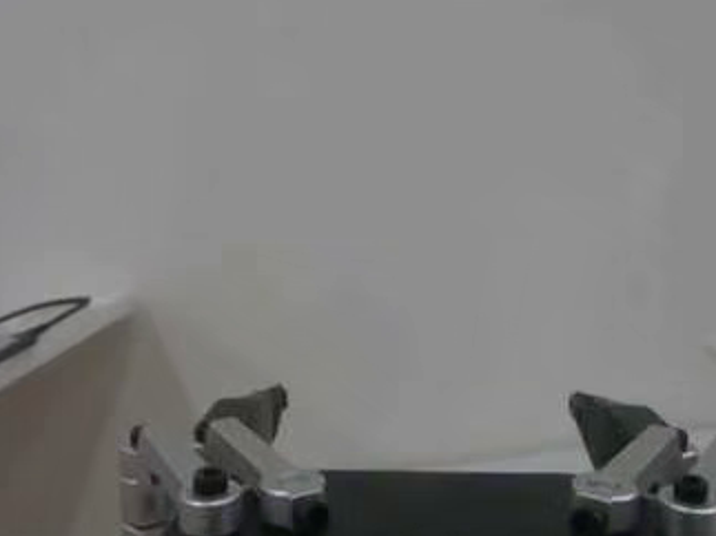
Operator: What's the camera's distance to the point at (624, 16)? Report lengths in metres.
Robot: About 0.577 metres
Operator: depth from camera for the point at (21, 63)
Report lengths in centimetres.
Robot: About 67.6 centimetres
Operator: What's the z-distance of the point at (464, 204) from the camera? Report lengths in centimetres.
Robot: About 62.6 centimetres
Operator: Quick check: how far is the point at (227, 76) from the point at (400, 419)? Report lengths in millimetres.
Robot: About 344 millimetres
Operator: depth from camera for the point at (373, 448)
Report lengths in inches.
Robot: About 26.8 inches
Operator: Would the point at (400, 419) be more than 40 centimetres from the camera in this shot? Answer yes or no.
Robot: Yes
